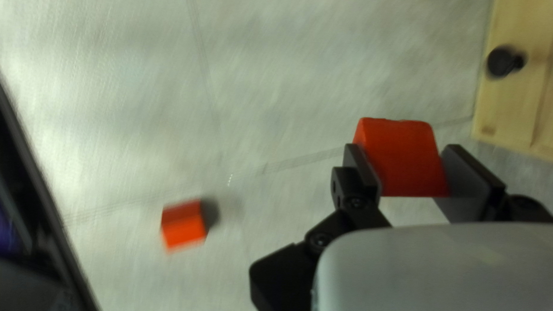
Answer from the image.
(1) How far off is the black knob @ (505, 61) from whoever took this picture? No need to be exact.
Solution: around 29 cm
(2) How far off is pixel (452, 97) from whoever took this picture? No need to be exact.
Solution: around 36 cm
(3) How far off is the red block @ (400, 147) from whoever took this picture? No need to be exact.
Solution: around 15 cm
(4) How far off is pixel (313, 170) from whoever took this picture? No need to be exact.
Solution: around 35 cm
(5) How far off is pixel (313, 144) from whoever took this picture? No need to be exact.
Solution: around 34 cm
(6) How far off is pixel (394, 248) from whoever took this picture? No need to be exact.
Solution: around 8 cm
